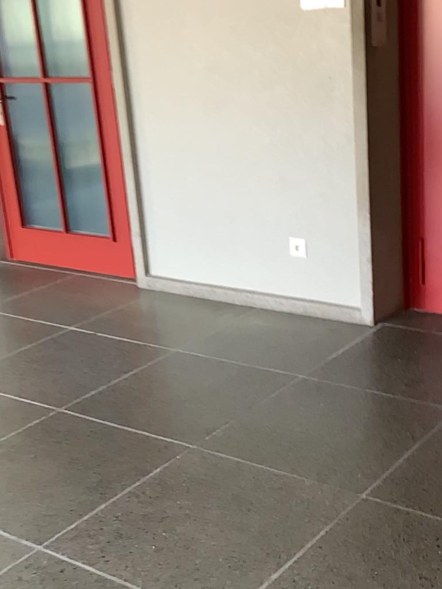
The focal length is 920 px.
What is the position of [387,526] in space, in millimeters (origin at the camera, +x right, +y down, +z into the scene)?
(474, 663, 2590)

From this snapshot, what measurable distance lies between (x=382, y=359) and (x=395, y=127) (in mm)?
1064

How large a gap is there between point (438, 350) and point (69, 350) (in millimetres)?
1636

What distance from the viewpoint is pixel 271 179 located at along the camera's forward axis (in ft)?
14.2

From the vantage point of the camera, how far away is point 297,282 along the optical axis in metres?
4.42

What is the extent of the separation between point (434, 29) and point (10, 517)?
8.52ft

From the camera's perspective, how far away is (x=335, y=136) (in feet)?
13.3

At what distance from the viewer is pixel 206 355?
3.98 m

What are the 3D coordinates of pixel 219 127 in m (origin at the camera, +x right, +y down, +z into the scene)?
(0.00, -0.81, 4.45)

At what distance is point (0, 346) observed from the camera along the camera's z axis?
4.29m

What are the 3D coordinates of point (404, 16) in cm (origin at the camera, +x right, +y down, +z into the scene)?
(79, -120, 390)

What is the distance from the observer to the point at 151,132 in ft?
15.5

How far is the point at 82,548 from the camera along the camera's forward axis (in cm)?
264

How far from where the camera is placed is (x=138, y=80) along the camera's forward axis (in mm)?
4669

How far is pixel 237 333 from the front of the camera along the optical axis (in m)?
4.22
